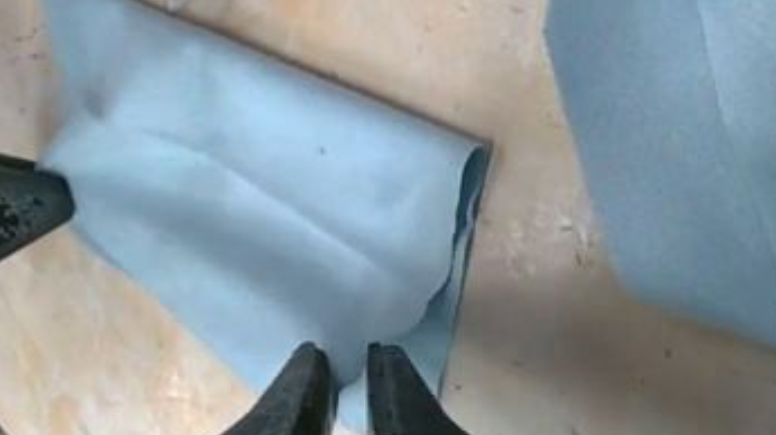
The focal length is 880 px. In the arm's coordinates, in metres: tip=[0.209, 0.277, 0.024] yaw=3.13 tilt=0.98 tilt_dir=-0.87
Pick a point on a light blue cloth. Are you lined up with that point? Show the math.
Light blue cloth: pixel (292, 211)
Where the gripper would land, going straight down: (411, 340)
Offset right in the picture: about -0.030 m
Offset up in the picture: about 0.021 m
Picture right, in the arm's axes = (cos(yaw), sin(yaw)) = (cos(3.13), sin(3.13)) = (-1.000, 0.012)
Picture up, in the arm's axes = (-sin(yaw), cos(yaw)) = (-0.012, -1.000)
Move = offset right * picture right + offset up * picture up = -0.030 * (-1.000, 0.012) + 0.021 * (-0.012, -1.000) = (0.030, -0.021) m
Target = tip + move = (0.209, 0.277) + (0.030, -0.021) = (0.239, 0.256) m
Distance to move = sqrt(0.030^2 + (-0.021)^2) = 0.037 m
Lined up (within 0.02 m)? 0.037 >= 0.02, so no
